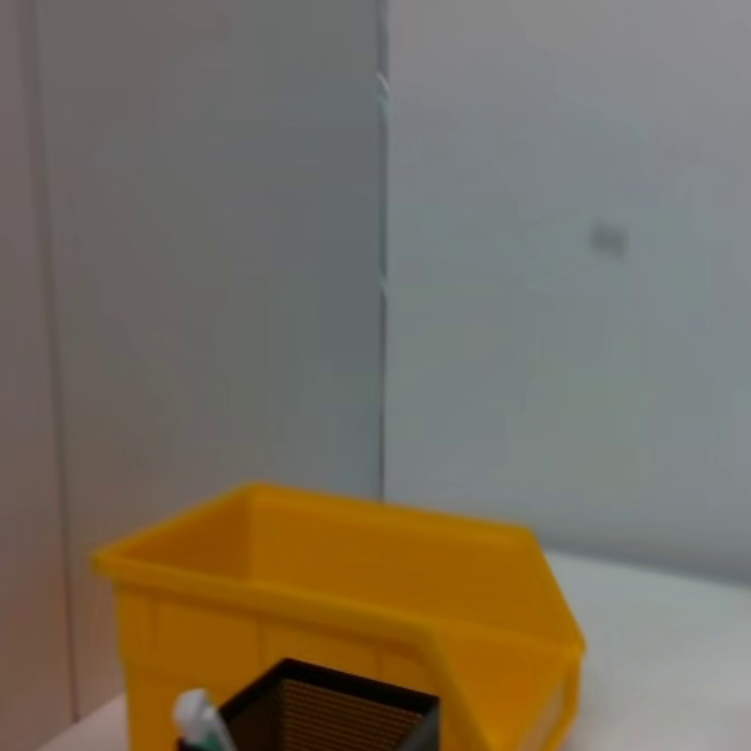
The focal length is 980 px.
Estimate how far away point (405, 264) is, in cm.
87.7
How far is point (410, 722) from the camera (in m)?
0.381
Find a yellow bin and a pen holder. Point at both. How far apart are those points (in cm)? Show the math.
Yellow bin: pixel (442, 606), depth ≈ 55.9 cm
Pen holder: pixel (305, 721), depth ≈ 40.3 cm
Difference across the image ≈ 6.2 cm
Depth difference = 55.9 − 40.3 = 15.6 cm
Straight-line distance = √(difference across the image² + depth difference²) = √(6.2² + 15.6²) = 16.8 cm
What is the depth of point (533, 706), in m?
0.470
